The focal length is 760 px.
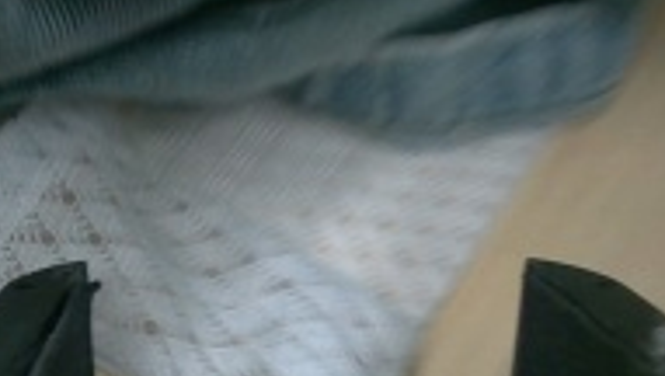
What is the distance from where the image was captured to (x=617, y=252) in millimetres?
129

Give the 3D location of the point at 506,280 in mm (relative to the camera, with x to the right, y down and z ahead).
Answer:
(28, 15, 127)

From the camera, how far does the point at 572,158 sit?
0.138 m

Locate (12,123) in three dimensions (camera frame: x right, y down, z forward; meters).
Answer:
(-0.049, -0.010, 0.112)

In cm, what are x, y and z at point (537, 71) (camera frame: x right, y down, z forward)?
(3.6, -2.0, 14.1)

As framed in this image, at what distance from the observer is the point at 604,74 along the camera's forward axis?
144 mm

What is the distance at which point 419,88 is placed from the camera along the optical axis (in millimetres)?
138

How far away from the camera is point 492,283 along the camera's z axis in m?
0.126

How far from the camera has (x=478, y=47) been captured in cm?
14.0

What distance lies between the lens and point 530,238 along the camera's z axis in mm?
130

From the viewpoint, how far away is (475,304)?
0.125 m

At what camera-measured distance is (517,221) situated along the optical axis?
132mm
